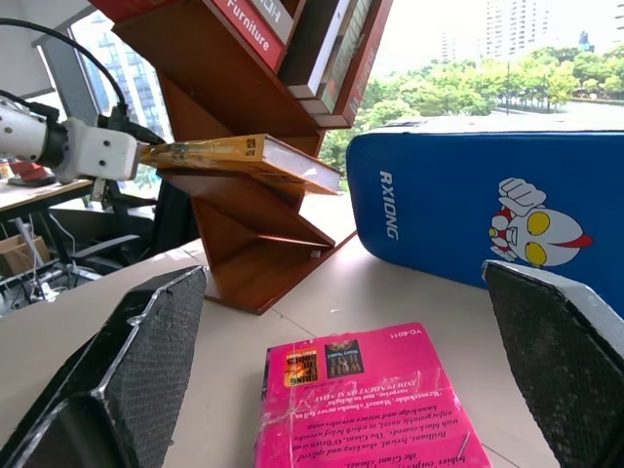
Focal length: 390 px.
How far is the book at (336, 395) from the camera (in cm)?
30.4
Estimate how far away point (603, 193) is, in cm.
31.6
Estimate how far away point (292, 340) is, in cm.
41.5
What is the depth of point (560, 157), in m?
0.332
